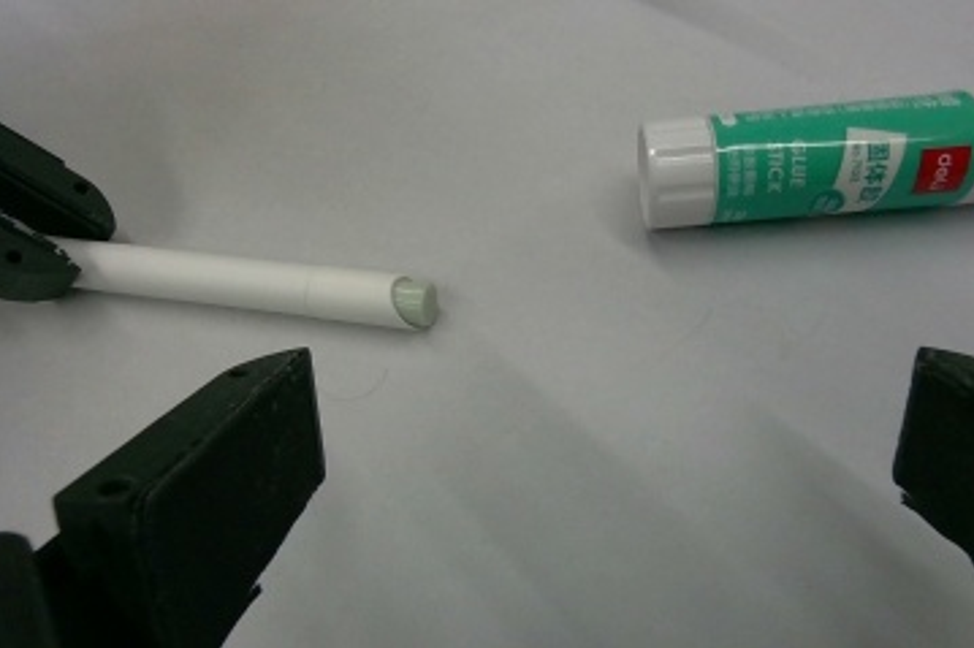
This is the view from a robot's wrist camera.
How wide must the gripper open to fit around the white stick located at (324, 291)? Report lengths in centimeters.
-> 1.1 centimeters
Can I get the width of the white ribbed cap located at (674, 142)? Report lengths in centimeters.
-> 1.6 centimeters
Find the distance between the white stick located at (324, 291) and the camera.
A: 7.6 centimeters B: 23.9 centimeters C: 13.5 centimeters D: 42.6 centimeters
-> C: 13.5 centimeters
